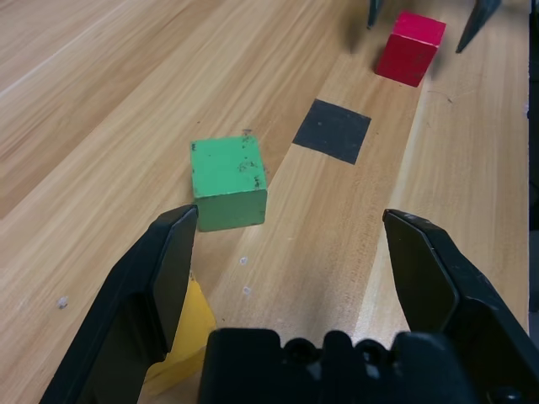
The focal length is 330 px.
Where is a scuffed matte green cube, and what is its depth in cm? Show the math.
Pixel: (229, 177)
Edge pixels: (223, 138), (234, 227)
Size in pixels = sqrt((234 - 223)**2 + (227 - 138)**2) = 90 px
Physical size ~ 5.4 cm
Depth = focal length * physical size / size in pixels = 330 * 5.4 / 90 = 19.8 cm
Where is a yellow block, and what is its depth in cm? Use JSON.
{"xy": [184, 361], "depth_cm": 13.5}
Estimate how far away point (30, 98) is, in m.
0.26
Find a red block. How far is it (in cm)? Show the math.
Pixel: (414, 41)
Edge pixels: (389, 40), (433, 57)
Size in pixels = sqrt((433 - 389)**2 + (57 - 40)**2) = 47 px
Physical size ~ 3.9 cm
Depth = focal length * physical size / size in pixels = 330 * 3.9 / 47 = 27.4 cm
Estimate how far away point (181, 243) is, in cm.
10.2
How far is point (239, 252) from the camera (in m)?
0.20
